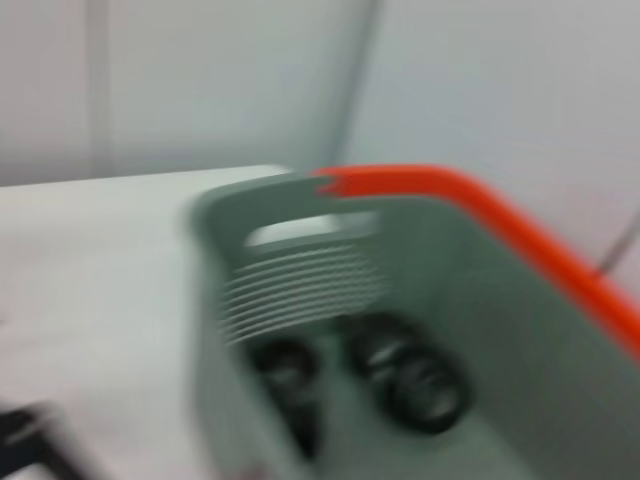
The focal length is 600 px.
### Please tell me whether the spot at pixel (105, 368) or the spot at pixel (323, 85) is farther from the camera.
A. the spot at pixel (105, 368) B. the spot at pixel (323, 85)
B.

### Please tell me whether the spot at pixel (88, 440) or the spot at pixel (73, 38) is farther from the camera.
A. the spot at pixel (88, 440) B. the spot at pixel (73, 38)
B.

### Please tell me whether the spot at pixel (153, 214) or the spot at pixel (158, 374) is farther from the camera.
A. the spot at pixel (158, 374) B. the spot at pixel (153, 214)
B.

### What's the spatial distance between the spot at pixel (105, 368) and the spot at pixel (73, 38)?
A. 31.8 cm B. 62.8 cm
A.

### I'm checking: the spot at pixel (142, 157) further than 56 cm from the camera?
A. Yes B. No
A.

